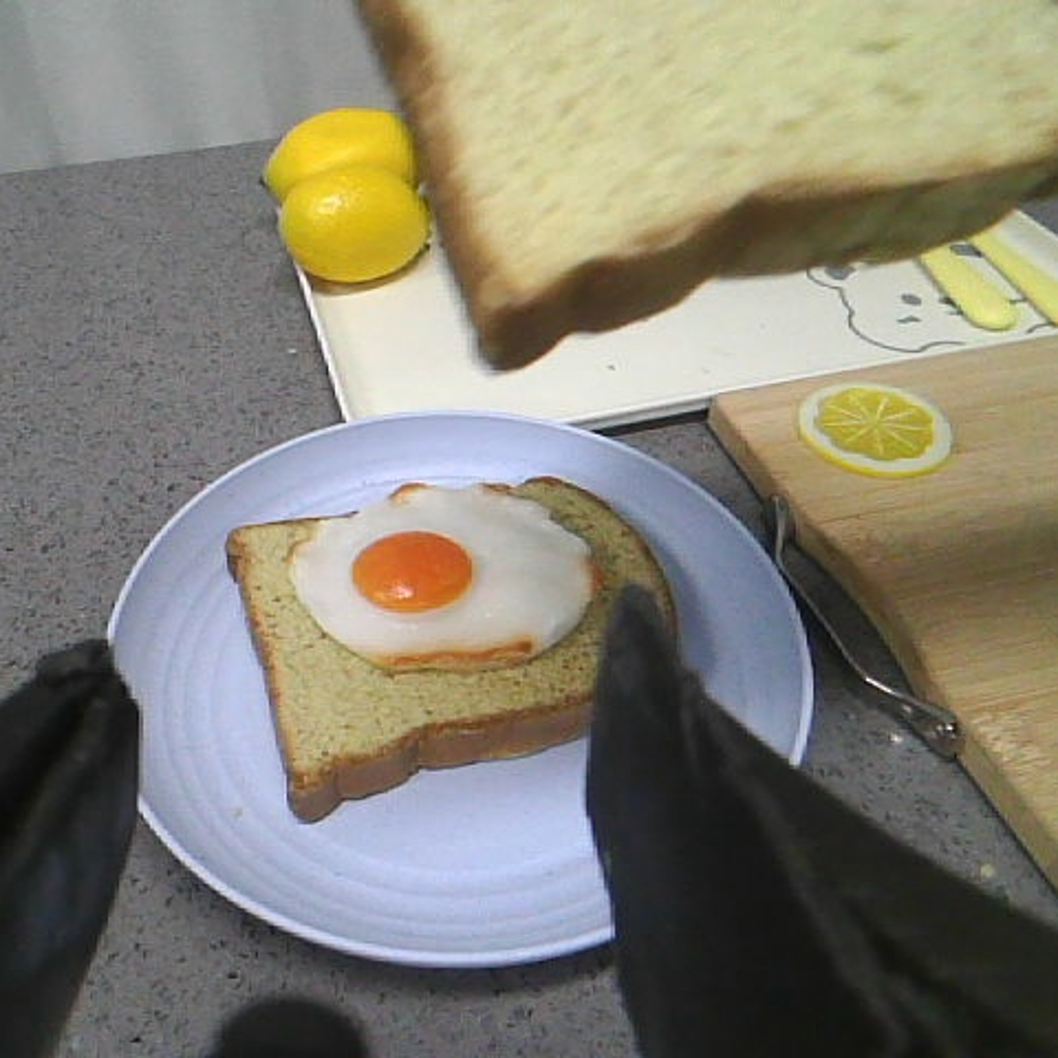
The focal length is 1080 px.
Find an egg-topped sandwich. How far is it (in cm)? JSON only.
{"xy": [439, 629], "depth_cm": 34.4}
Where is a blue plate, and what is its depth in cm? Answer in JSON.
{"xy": [232, 818], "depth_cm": 32.3}
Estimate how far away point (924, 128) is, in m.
0.172
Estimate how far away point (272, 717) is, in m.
0.353
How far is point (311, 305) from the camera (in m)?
0.534
